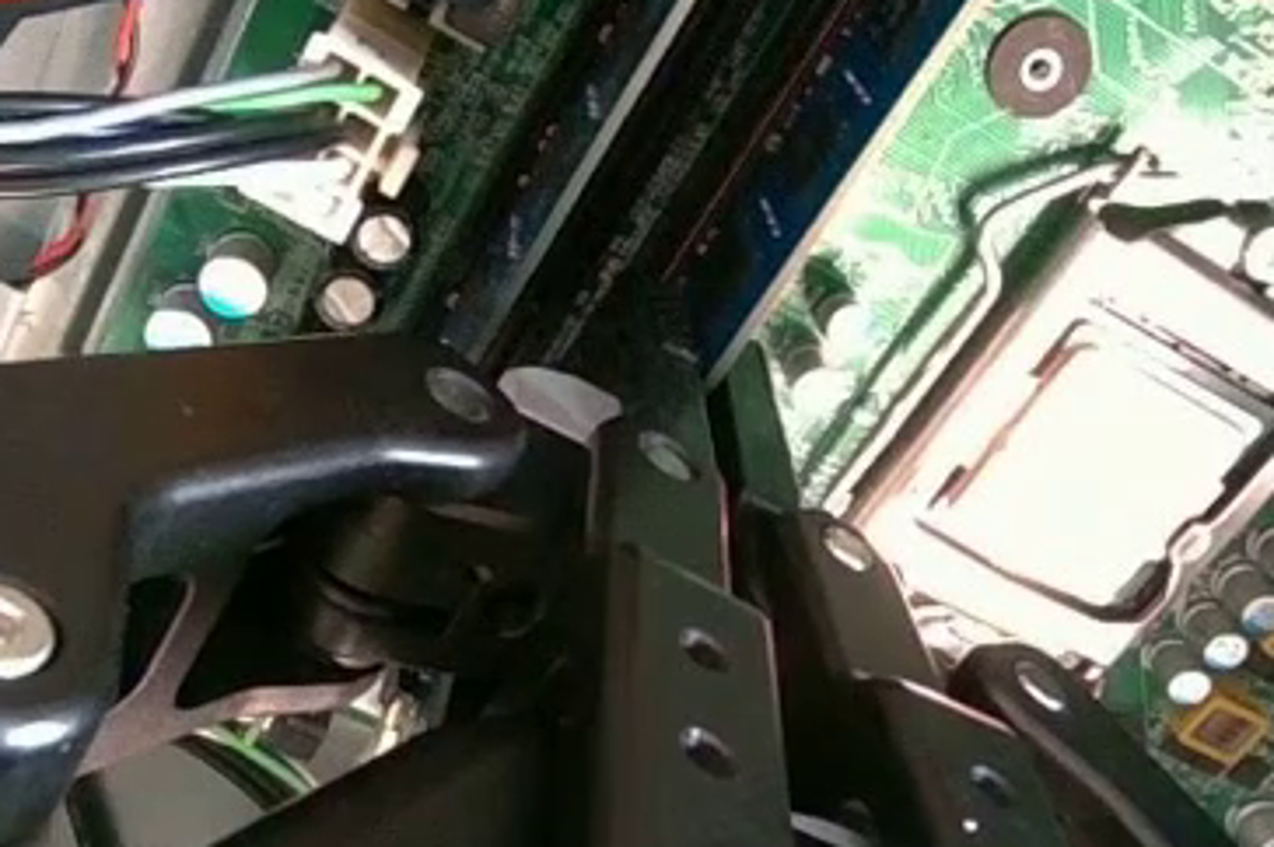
Query: How wide must the gripper open to fit around the processor socket? Answer in cm. Just the number.
Result: 5.5
Query: What's the straight distance from the motherboard at (1153,103) over to the processor socket at (1100,442)? Answer in cm. Just the number.
Result: 4.2
